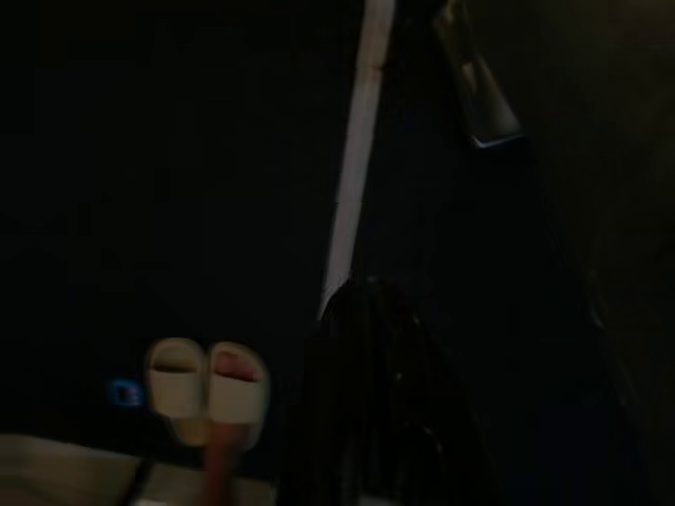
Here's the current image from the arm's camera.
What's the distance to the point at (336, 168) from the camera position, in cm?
It's roughly 56.6 centimetres from the lens.
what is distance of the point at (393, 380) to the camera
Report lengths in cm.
Looks like 6.9 centimetres.
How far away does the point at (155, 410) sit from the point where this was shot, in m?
Looks like 0.738 metres.
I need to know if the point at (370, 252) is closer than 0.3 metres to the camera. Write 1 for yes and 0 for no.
0
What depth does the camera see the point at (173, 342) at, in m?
Around 0.683 metres.
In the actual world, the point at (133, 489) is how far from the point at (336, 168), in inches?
They're about 30.0 inches apart.
